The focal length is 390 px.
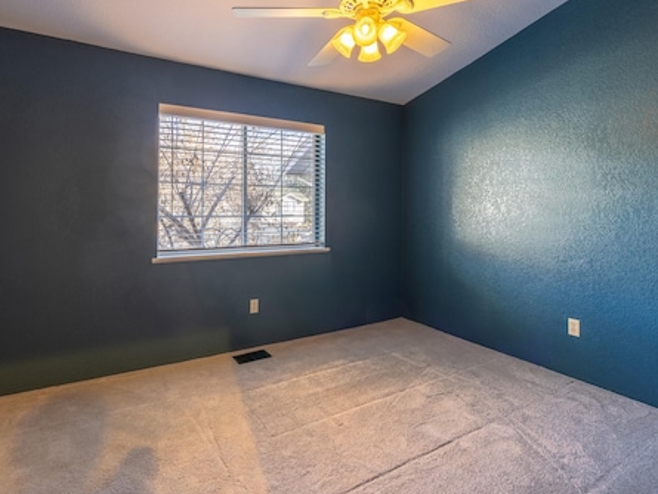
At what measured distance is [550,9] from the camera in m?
2.61

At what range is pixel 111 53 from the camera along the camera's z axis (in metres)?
2.51

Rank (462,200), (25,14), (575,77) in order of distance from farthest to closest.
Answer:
(462,200) > (575,77) > (25,14)

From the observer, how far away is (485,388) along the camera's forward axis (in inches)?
100

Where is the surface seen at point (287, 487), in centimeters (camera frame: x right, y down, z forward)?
(-17, 96, 163)

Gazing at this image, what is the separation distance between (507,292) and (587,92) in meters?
1.52

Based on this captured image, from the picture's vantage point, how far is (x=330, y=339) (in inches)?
136

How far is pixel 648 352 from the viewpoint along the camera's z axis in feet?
7.74

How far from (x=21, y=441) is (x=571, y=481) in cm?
249

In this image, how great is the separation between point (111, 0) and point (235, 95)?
1.06 meters

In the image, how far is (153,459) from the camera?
1.79 metres

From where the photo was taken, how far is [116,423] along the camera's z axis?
207 centimetres

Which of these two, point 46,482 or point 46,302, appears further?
point 46,302

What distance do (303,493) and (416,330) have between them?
7.59 feet

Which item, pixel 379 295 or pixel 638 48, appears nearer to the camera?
pixel 638 48

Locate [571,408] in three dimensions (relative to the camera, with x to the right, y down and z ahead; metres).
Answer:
(1.38, 0.91, 2.30)

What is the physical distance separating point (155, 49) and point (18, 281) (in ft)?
5.66

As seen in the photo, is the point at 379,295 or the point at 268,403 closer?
the point at 268,403

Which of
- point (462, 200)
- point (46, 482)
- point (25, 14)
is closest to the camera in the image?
point (46, 482)

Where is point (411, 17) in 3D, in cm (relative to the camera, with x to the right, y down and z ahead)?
(54, -151, 245)

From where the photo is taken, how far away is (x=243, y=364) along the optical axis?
287 centimetres

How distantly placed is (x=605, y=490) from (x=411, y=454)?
0.76 metres

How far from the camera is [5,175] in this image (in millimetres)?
2265
